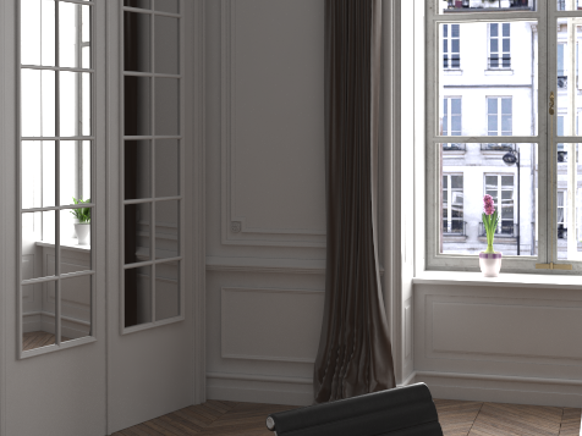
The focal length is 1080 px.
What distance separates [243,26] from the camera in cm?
609

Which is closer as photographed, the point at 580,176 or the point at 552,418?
the point at 552,418

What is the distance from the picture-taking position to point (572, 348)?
6.04 meters

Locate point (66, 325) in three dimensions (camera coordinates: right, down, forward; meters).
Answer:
(-1.08, 0.51, 5.30)

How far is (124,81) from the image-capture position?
555cm

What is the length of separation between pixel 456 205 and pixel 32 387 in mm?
5009

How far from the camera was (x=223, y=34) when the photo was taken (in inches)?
241

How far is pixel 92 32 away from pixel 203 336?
6.14 ft

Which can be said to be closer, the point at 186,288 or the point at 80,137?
the point at 80,137

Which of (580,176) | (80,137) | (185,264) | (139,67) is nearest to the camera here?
(80,137)

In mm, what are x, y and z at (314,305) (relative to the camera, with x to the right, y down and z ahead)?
(135, 487, 6092)

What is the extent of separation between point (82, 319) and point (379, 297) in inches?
62.2

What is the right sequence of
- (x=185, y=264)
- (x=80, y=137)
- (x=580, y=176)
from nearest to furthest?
1. (x=80, y=137)
2. (x=185, y=264)
3. (x=580, y=176)

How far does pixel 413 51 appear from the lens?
617cm

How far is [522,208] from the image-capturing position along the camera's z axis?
919 cm

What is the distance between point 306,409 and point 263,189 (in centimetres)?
374

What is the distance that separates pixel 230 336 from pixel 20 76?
2.07 metres

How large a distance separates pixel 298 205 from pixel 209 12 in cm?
122

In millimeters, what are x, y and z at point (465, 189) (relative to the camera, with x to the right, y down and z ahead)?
(1500, -245, 9274)

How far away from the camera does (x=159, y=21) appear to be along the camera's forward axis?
5.76m

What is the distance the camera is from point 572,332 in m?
6.04

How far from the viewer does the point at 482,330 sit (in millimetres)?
6182
